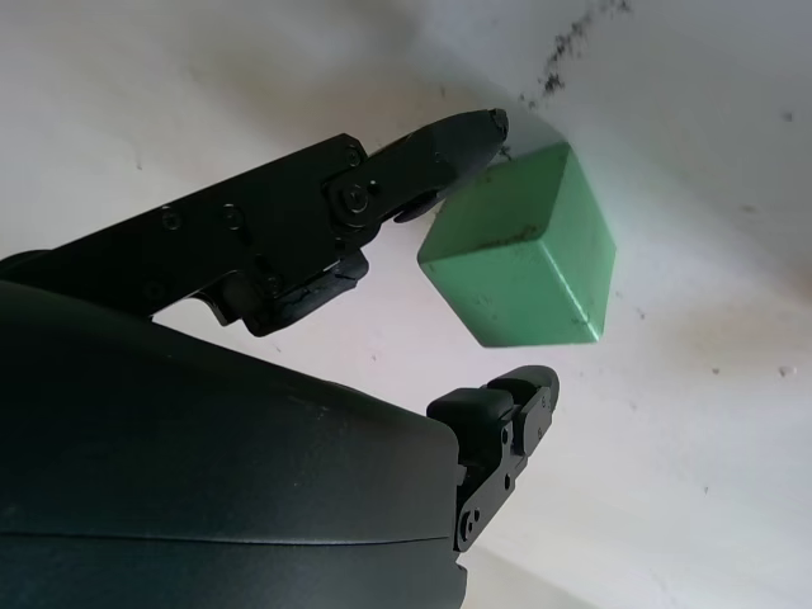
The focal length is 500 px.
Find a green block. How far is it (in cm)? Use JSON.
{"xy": [519, 248], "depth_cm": 14.8}
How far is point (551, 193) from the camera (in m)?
0.154
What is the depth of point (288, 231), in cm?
8.6
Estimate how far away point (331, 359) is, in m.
0.376
